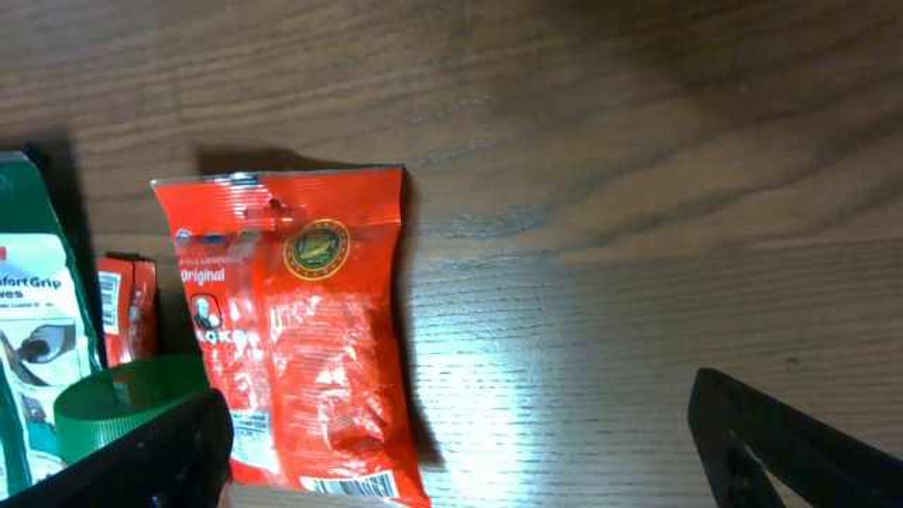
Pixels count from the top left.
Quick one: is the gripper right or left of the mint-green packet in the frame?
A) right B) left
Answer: A) right
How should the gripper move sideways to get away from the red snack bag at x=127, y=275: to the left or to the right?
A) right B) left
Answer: A) right
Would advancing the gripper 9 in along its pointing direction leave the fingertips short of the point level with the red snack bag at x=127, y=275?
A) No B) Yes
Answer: A) No
